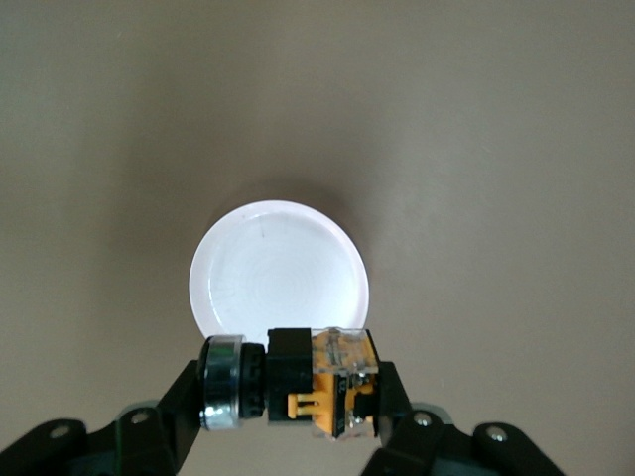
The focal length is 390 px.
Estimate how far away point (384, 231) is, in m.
0.385
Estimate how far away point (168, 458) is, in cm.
9.0
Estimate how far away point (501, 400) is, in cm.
39.2
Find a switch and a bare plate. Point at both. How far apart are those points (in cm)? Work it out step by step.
Switch: at (299, 390), depth ≈ 13.4 cm
Bare plate: at (279, 279), depth ≈ 39.9 cm
Offset across the image ≈ 3.7 cm
Depth offset = 39.9 − 13.4 = 26.5 cm
Total distance = √(offset across the image² + depth offset²) = √(3.7² + 26.5²) = 26.8 cm
